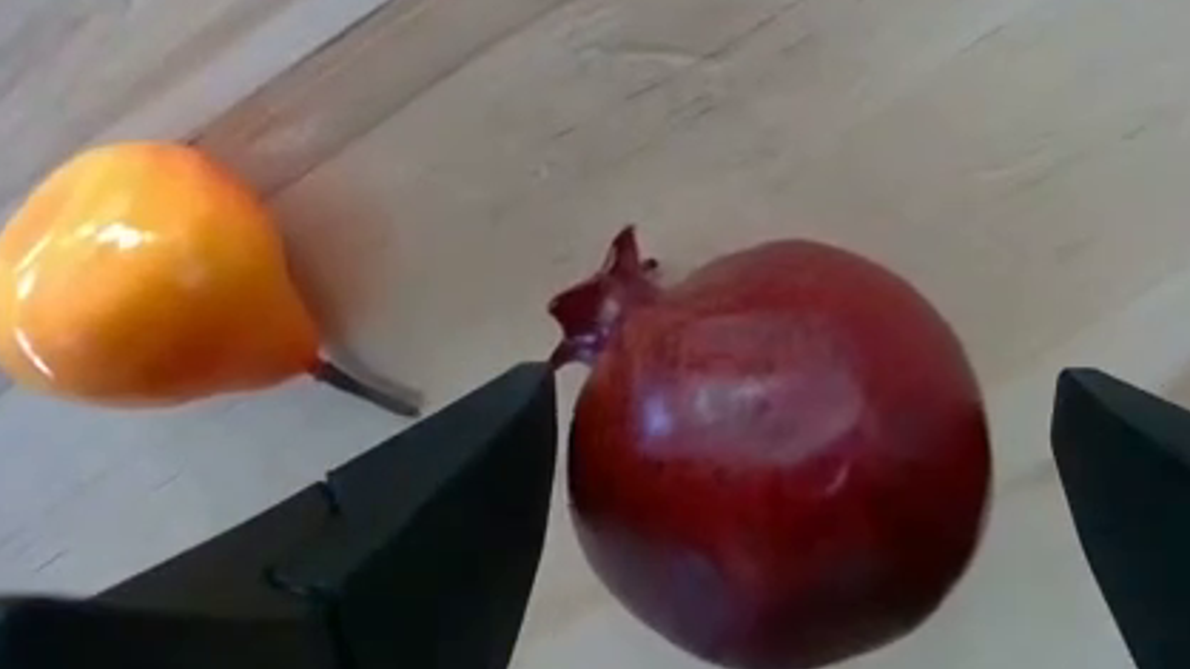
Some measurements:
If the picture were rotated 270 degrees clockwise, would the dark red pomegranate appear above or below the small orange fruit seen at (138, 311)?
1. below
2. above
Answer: 2
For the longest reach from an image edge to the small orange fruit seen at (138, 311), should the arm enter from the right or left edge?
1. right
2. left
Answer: 1
